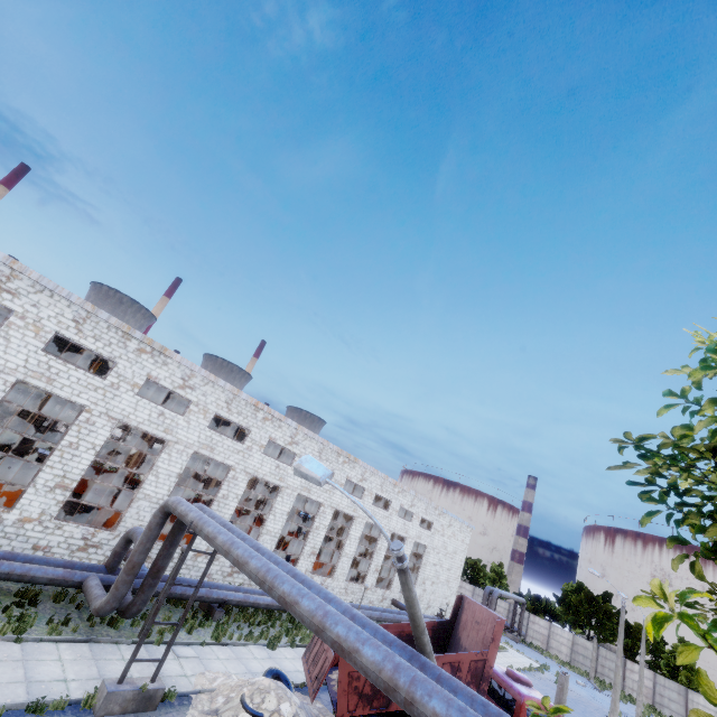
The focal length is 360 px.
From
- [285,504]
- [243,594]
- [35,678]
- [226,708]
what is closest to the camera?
[35,678]

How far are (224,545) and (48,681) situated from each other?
6270 millimetres

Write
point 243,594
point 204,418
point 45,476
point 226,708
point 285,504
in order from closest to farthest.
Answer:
point 226,708 → point 45,476 → point 243,594 → point 204,418 → point 285,504

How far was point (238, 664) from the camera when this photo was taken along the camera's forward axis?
1514 cm

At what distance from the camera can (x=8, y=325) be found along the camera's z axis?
51.7ft

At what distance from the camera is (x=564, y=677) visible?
15.3 meters

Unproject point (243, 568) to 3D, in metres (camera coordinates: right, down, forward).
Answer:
(-3.06, 5.59, 9.55)

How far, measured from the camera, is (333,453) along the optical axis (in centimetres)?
2977

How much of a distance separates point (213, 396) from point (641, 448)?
75.3ft

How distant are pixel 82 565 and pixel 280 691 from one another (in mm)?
9708

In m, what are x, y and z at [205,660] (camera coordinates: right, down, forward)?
(-6.18, 12.19, 14.48)

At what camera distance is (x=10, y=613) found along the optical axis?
12172mm

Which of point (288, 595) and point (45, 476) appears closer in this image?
point (288, 595)

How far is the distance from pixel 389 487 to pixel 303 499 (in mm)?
19262

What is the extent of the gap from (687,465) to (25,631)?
18044mm

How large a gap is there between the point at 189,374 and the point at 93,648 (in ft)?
41.8

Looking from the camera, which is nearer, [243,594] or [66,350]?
[243,594]

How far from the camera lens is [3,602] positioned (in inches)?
505

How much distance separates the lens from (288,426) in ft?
86.9

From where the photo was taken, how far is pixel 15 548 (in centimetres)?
1598

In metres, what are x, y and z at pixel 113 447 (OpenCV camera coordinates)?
(-40.52, 14.74, 59.34)

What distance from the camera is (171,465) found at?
2069 cm

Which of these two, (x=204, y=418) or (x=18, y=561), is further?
(x=204, y=418)
